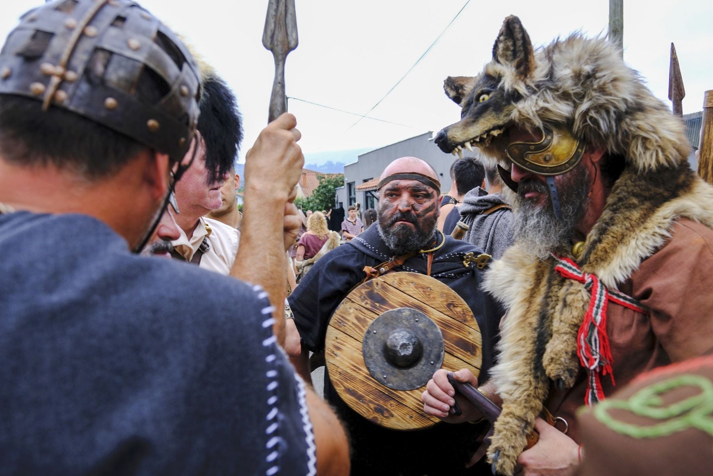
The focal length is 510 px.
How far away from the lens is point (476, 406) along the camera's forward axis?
1987 mm

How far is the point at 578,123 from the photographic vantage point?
1755 millimetres

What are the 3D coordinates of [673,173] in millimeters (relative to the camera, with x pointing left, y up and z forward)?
(-1039, 211, 1698)

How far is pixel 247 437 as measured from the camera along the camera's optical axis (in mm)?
736

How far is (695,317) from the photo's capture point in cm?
142

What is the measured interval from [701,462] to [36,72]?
96 cm

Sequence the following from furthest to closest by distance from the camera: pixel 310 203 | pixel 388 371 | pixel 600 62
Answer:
pixel 310 203, pixel 388 371, pixel 600 62

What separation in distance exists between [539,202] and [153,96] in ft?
4.94

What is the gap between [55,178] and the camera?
0.79m

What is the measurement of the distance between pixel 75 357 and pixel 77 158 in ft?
1.04

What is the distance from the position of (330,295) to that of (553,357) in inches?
56.3

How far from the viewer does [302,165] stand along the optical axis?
1.53m

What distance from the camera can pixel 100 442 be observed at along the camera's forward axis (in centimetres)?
63

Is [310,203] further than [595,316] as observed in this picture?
Yes

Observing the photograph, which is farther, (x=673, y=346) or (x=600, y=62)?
(x=600, y=62)

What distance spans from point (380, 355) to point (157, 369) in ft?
6.34

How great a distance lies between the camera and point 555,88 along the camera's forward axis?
5.85 feet

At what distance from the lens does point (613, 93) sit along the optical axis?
171 cm

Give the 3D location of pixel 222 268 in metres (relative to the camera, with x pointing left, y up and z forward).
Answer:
(0.59, -0.14, 2.25)

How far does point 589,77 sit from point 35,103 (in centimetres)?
165

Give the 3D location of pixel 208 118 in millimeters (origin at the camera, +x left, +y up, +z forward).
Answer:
(599, 483, 2082)

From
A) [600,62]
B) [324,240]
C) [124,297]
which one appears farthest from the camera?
[324,240]

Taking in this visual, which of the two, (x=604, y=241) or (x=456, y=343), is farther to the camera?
(x=456, y=343)
